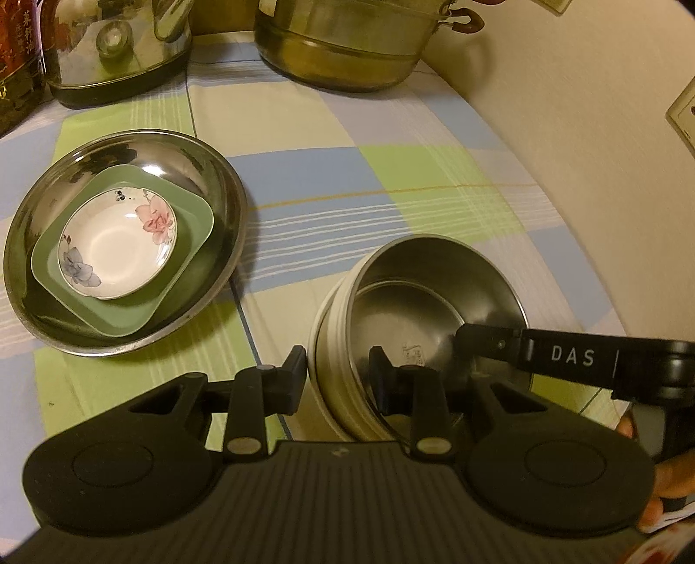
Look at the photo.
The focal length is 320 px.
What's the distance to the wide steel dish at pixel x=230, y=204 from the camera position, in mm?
244 millimeters
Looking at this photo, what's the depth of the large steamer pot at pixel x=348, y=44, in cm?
32.4 centimeters
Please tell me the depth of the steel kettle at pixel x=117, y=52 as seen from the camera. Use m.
0.247 meters
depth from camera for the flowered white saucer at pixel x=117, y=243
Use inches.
8.6 inches
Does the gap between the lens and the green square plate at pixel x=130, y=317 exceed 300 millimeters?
nope
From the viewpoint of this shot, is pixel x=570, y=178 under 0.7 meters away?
yep
